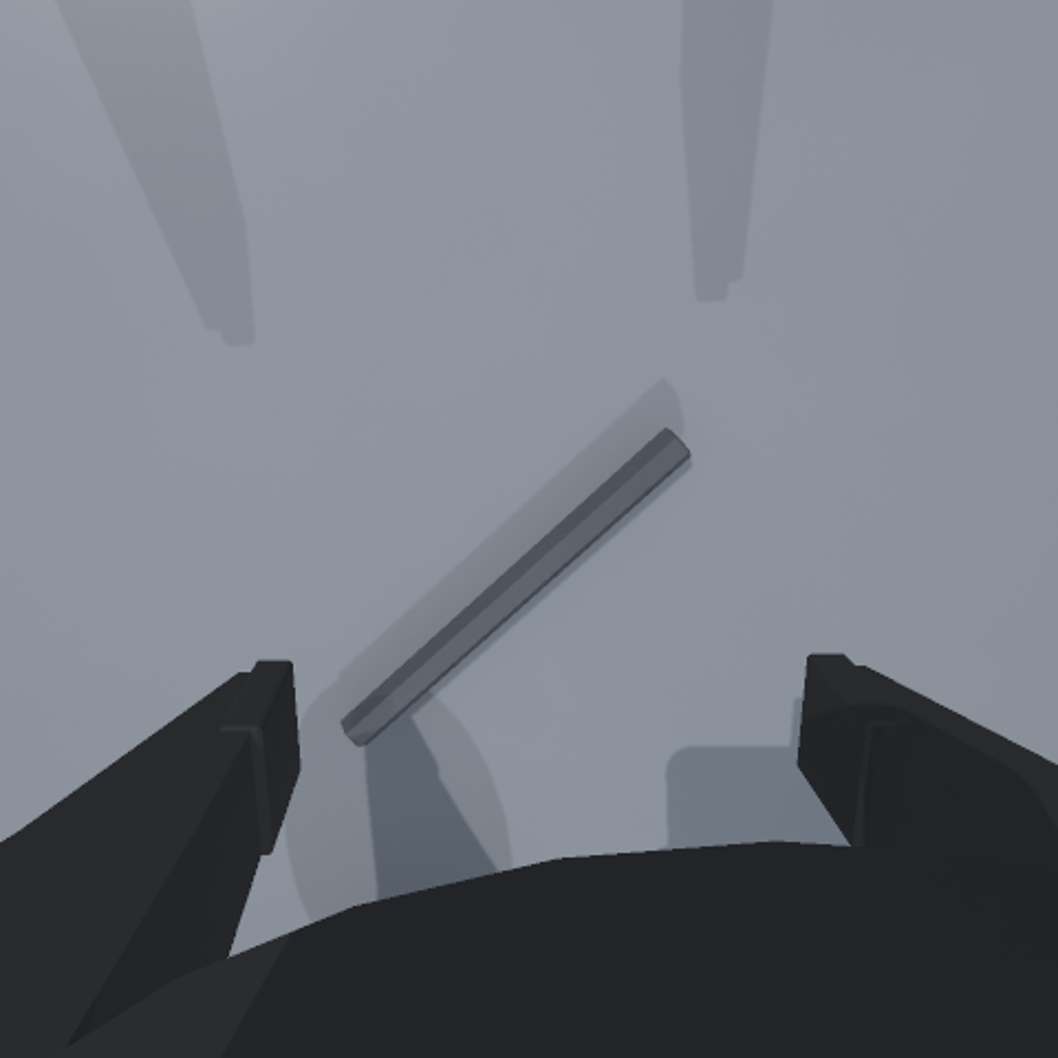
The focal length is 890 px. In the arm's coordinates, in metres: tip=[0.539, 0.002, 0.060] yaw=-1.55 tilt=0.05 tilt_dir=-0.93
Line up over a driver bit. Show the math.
Driver bit: pixel (516, 587)
Spot straight below the gripper: (521, 619)
Gap right in the picture ≈ -0.002 m
Gap up in the picture ≈ 0.008 m
Picture right, in the arm's axes = (cos(yaw), sin(yaw)) = (cos(-1.55), sin(-1.55)) = (0.021, -1.000)
Picture up, in the arm's axes = (-sin(yaw), cos(yaw)) = (1.000, 0.021)
Move = gap right * picture right + gap up * picture up = -0.002 * (0.021, -1.000) + 0.008 * (1.000, 0.021) = (0.008, 0.002) m
Goal = tip + move = (0.539, 0.002) + (0.008, 0.002) = (0.547, 0.004) m
Length of the move = sqrt(0.008^2 + 0.002^2) = 0.008 m
Already lined up (within 0.02 m)? 0.008 < 0.02, so yes
